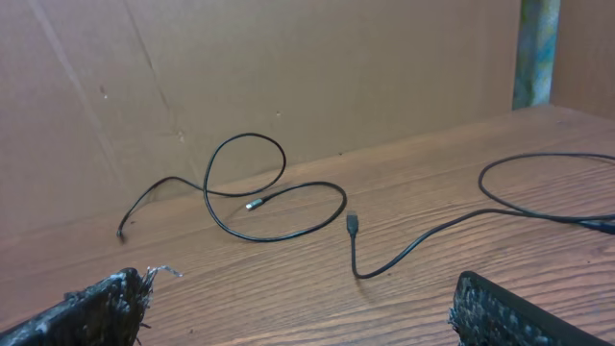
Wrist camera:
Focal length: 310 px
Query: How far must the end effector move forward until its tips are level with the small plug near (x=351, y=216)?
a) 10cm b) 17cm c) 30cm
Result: c)
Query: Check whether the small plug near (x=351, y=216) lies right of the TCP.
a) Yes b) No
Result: a)
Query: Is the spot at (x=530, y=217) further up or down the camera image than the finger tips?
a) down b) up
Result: b)
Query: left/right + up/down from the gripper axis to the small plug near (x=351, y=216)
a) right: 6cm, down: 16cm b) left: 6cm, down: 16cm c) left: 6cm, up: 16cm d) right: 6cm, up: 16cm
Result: a)
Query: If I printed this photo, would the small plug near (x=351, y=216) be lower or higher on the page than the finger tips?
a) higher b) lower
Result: a)
